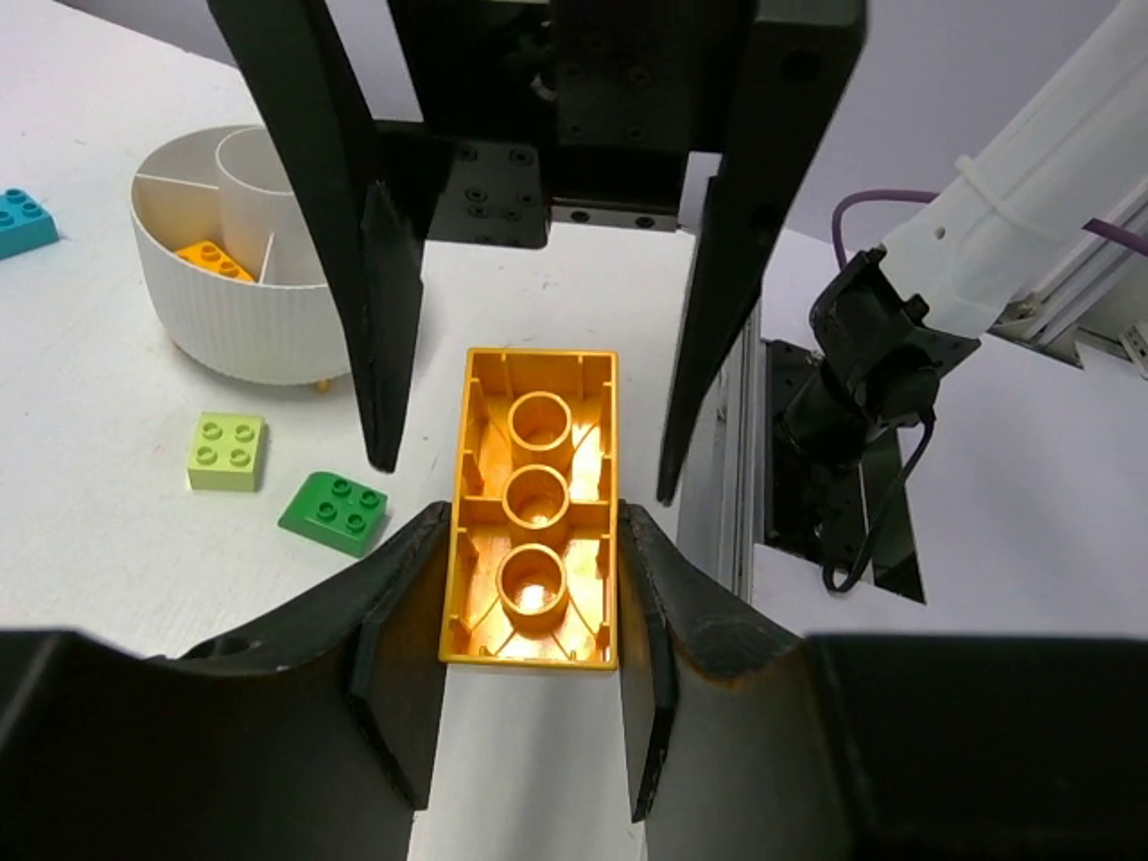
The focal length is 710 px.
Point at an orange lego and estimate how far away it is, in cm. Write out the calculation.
Pixel: (531, 583)
Opposite edges: (454, 507), (615, 510)
Apparent span = √((615 − 454)² + (510 − 507)²) = 161 px
Real span ≈ 3.2 cm
Distance from the camera = focal length × real span ÷ apparent span = 710 × 3.2 ÷ 161 = 14.1 cm
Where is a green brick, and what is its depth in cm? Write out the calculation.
Pixel: (336, 512)
Opposite edges: (296, 496), (378, 529)
Apparent span = √((378 − 296)² + (529 − 496)²) = 88 px
Real span ≈ 4.6 cm
Distance from the camera = focal length × real span ÷ apparent span = 710 × 4.6 ÷ 88 = 37.1 cm
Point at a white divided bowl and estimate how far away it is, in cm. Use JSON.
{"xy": [264, 234], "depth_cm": 37.1}
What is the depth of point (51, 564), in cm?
32.8
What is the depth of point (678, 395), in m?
0.177
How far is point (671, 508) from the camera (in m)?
0.455
